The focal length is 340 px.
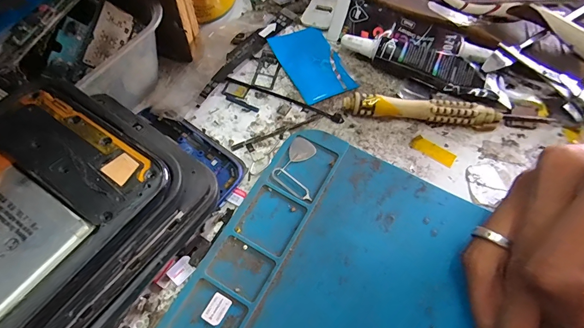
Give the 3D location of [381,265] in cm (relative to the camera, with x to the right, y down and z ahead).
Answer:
(4.4, 5.0, 16.4)

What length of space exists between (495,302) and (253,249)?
10.9 centimetres

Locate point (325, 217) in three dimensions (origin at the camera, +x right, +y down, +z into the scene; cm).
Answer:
(1.7, 2.8, 17.3)

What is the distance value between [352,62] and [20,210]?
7.66 inches

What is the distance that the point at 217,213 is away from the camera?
17.4 centimetres

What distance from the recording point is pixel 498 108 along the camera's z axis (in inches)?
8.02

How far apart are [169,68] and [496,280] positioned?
0.21 meters

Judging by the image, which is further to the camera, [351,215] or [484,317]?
[351,215]

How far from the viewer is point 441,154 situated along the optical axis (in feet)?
0.65

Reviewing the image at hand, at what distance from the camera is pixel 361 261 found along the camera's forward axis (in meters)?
0.16

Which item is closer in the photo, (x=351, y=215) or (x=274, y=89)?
(x=351, y=215)

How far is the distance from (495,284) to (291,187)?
0.336 ft

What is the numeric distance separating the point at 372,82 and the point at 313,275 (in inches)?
5.09

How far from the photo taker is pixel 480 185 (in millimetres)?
188

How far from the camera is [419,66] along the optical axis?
0.690ft

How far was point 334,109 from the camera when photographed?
20.9 centimetres

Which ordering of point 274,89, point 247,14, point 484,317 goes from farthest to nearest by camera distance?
point 247,14
point 274,89
point 484,317

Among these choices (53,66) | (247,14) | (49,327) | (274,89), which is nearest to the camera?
(49,327)

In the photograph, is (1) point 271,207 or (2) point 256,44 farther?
(2) point 256,44

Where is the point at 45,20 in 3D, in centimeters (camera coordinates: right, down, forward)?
(-11.2, -6.5, 15.3)

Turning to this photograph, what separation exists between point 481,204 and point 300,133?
0.11 m

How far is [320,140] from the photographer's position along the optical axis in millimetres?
196

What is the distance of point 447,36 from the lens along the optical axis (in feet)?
0.72
